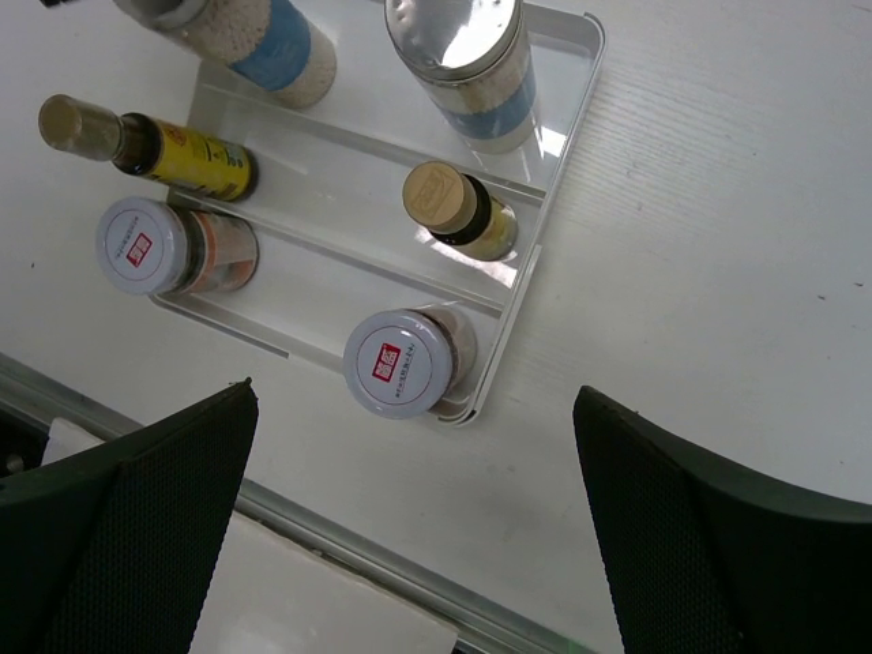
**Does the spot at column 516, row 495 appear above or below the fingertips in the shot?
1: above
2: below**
2: below

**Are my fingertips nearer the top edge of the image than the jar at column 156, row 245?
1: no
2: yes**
1: no

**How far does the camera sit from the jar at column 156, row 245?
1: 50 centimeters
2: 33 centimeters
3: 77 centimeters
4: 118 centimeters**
2: 33 centimeters

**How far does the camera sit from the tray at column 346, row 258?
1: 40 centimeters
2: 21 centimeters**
1: 40 centimeters

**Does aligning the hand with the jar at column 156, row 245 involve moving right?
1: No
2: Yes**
1: No

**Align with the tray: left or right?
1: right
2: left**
2: left

